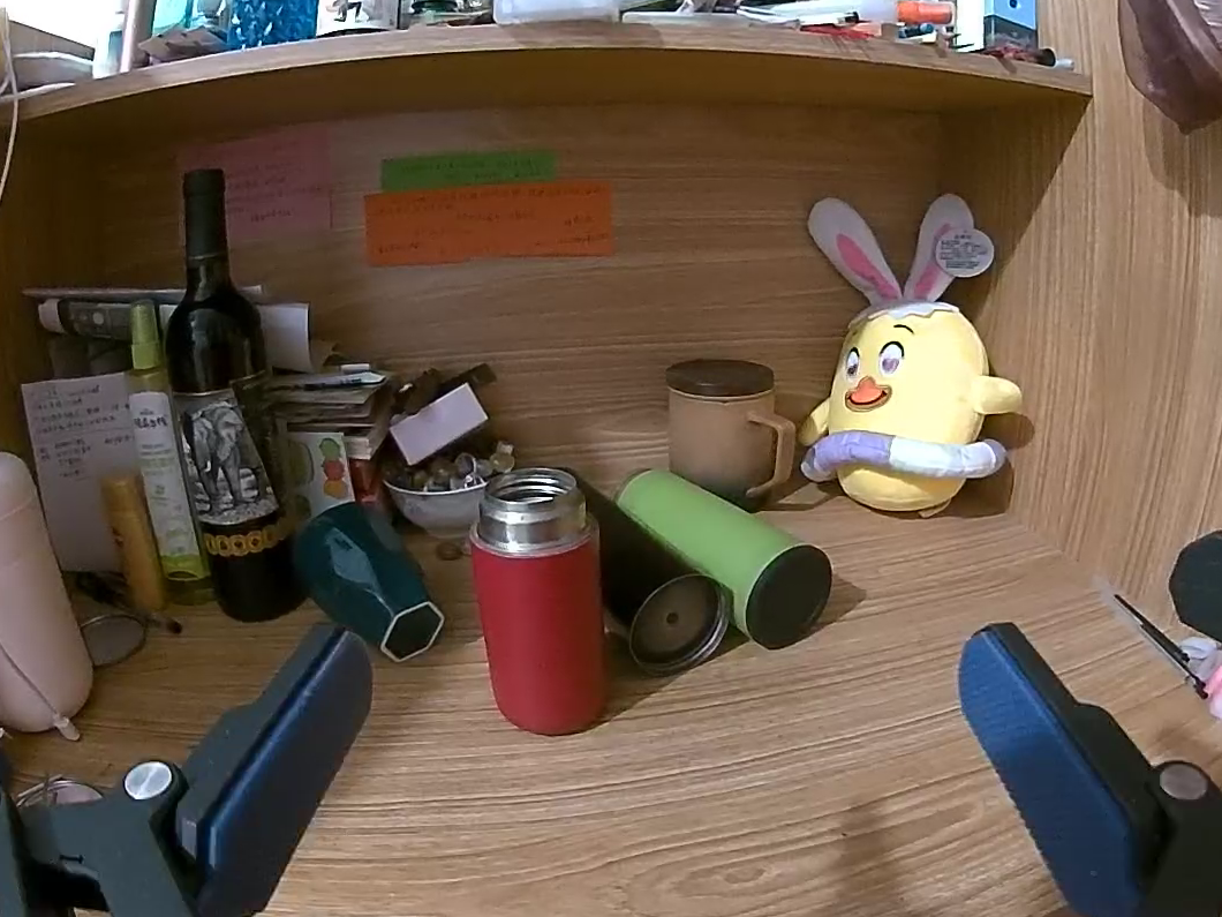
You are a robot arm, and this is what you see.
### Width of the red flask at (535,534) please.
5.6 cm

